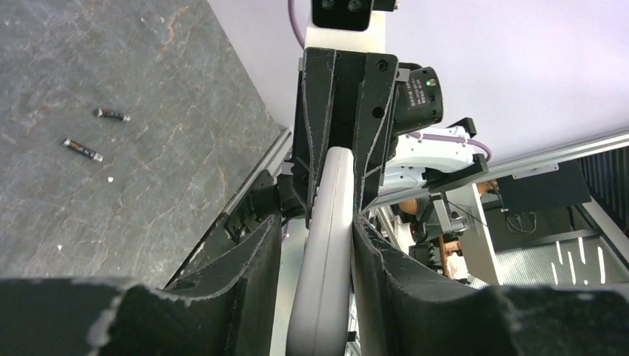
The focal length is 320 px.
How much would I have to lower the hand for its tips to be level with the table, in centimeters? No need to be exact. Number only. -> 32
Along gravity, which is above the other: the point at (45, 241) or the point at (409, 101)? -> point at (409, 101)
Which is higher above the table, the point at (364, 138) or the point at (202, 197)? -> point at (364, 138)
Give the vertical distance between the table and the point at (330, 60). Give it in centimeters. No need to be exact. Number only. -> 33
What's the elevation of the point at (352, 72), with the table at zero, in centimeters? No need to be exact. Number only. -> 34
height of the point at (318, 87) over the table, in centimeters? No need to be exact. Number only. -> 32
